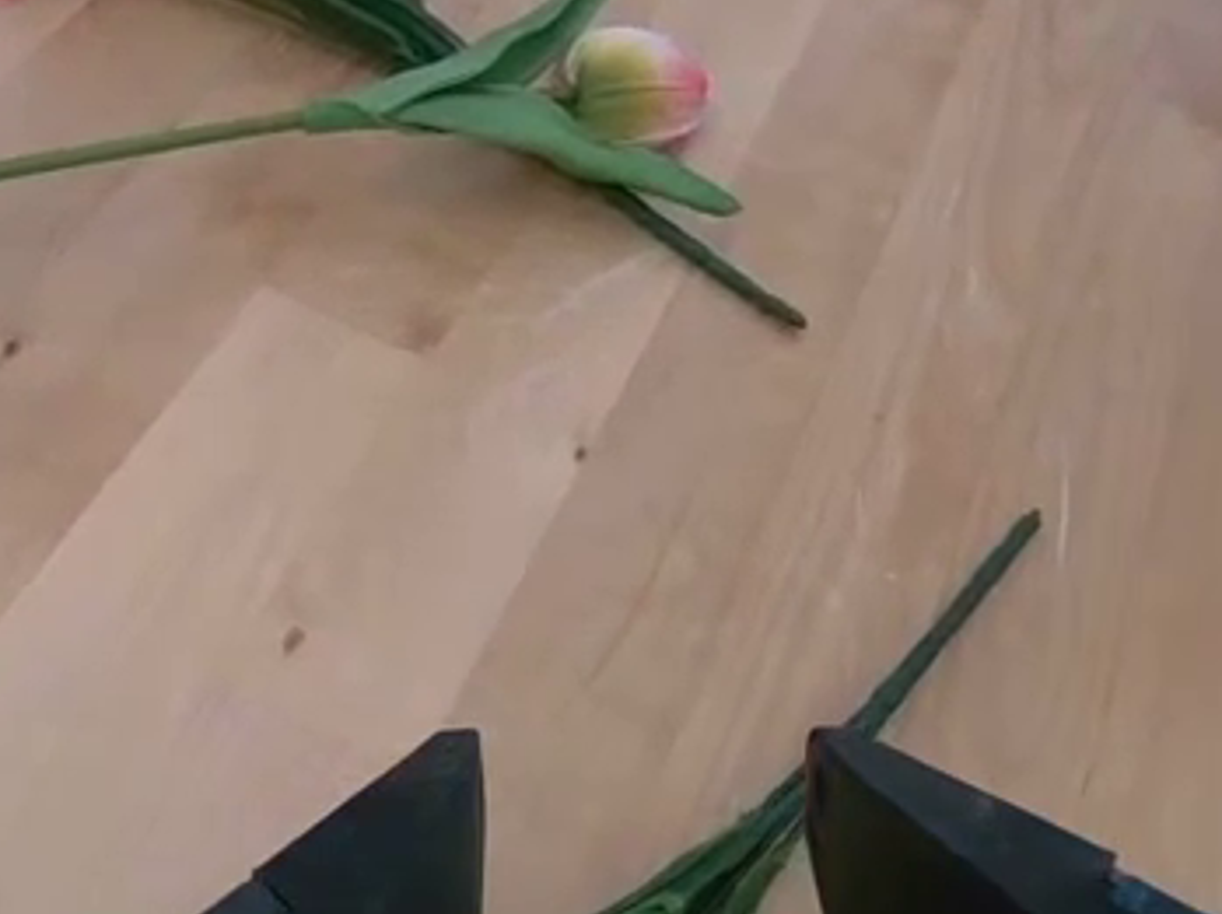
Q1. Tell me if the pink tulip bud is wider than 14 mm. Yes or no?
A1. Yes

